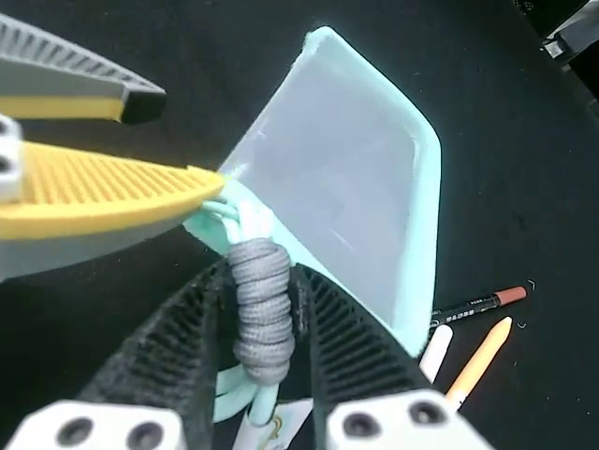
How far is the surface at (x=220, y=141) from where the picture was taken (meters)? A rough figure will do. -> From where the picture was taken, the surface at (x=220, y=141) is about 0.28 m away.
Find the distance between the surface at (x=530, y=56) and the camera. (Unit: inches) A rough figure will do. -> The surface at (x=530, y=56) has a depth from the camera of 15 in.
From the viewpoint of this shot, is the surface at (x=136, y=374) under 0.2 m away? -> yes
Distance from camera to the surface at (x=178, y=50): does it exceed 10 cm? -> yes
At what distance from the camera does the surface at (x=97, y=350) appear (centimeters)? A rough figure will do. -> The distance from the camera to the surface at (x=97, y=350) is 23 cm.
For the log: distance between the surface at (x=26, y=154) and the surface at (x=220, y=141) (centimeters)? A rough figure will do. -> The surface at (x=220, y=141) lies at a distance from the surface at (x=26, y=154) of about 18 cm.
